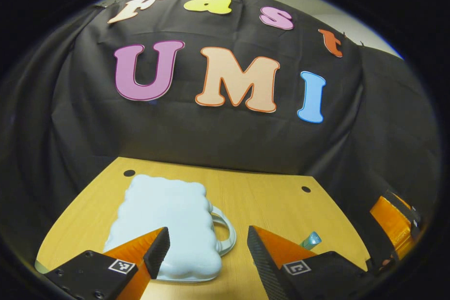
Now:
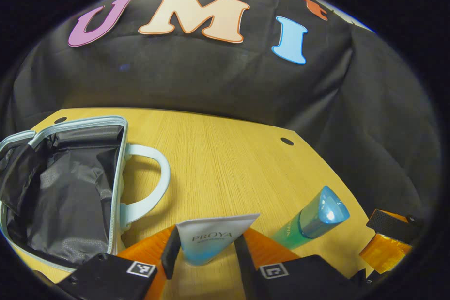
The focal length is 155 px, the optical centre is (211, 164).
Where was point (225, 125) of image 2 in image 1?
[262, 181]
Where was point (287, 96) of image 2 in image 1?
[307, 151]
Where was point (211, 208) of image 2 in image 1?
hidden
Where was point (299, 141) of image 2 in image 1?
[315, 187]
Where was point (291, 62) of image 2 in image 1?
[312, 123]
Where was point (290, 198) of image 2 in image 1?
[305, 234]
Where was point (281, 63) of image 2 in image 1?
[304, 126]
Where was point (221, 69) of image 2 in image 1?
[259, 137]
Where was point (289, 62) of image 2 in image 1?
[310, 123]
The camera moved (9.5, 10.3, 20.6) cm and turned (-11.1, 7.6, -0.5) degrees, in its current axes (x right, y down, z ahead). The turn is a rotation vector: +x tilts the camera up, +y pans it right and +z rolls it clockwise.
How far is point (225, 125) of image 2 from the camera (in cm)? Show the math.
Match in image 1: (262, 181)
Lens distortion: too large to triangulate
Depth by eye ~ 51.0 cm
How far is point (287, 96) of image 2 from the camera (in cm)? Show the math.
Match in image 1: (307, 151)
Lens distortion: too large to triangulate
Depth by eye ~ 52.0 cm
